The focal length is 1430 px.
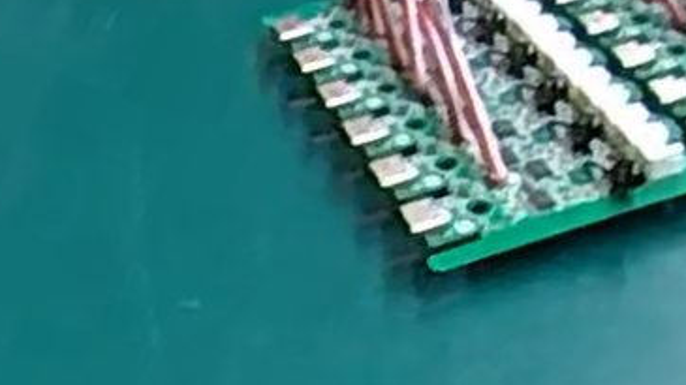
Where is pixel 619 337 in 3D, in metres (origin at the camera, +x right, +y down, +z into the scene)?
(0.050, 0.026, 0.256)

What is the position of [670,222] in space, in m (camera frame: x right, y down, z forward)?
(0.064, 0.006, 0.276)

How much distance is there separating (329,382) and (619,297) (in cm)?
5.6

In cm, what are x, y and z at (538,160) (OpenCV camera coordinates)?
(3.9, -0.6, 28.3)

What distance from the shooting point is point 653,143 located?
0.28 metres

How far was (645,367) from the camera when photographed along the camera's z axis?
24.9cm

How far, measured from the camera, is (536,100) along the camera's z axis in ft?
0.98

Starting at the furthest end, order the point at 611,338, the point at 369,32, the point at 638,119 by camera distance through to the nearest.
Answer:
the point at 369,32 > the point at 638,119 > the point at 611,338

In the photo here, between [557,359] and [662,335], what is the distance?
20 millimetres

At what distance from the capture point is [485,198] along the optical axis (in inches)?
10.90

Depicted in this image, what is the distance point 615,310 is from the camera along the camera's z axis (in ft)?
0.86

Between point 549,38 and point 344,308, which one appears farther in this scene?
point 549,38

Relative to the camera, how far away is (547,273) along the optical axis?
270 millimetres

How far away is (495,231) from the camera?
27.1 cm

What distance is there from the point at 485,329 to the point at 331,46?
0.09 meters

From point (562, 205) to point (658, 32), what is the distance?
0.06 meters

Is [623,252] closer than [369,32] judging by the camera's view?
Yes

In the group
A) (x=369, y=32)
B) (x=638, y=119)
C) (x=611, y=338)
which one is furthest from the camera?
(x=369, y=32)

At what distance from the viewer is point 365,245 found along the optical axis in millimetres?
282

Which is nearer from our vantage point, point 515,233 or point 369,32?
point 515,233

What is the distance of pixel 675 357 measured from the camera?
25.0 centimetres
